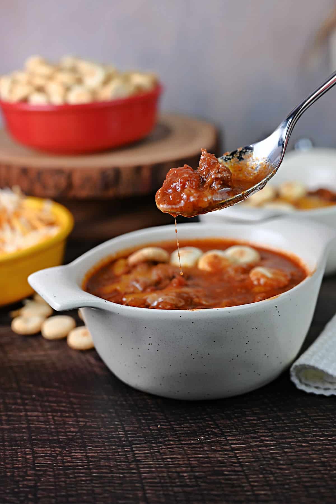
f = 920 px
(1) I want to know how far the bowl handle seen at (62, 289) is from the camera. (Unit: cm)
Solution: 46.6 centimeters
